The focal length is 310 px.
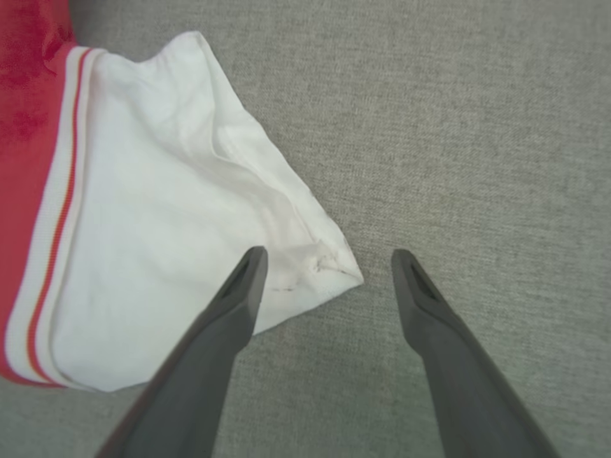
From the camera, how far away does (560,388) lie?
0.337 feet

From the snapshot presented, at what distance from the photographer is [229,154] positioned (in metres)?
0.116

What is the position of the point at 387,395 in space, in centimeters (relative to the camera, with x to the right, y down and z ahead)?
(3.0, 6.1, 11.2)

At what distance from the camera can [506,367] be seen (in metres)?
0.106

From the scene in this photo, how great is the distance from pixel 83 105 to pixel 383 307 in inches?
5.84

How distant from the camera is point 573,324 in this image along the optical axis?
0.104m

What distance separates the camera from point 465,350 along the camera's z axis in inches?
2.66

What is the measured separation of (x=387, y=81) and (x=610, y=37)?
92 millimetres

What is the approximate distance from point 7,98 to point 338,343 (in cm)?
17.4

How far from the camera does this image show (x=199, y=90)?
0.124 m

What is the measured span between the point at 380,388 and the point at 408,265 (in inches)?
1.97

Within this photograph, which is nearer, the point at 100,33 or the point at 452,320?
the point at 452,320

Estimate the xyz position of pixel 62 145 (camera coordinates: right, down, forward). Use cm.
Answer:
(-10.3, -3.6, 13.3)

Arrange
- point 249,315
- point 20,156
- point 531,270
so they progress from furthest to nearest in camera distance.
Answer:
point 20,156 > point 531,270 > point 249,315

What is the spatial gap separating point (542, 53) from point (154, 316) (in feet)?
0.607

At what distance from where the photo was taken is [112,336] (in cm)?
12.3

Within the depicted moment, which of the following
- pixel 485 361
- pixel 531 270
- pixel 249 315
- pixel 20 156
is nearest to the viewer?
pixel 485 361

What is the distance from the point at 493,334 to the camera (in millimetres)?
107

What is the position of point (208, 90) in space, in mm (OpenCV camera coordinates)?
(-38, -54, 123)

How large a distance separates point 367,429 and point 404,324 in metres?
0.052

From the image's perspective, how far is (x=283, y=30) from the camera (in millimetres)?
135

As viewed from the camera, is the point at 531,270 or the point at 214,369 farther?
the point at 531,270

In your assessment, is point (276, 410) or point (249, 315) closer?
point (249, 315)
